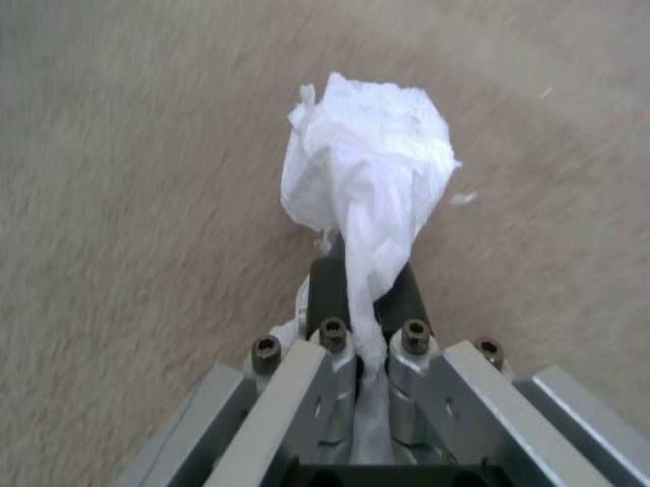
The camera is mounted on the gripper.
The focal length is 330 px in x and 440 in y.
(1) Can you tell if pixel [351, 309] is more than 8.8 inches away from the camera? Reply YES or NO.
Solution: NO
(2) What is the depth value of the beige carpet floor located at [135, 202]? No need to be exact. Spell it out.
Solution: seven inches
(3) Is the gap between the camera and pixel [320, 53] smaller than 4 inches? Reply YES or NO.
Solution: NO
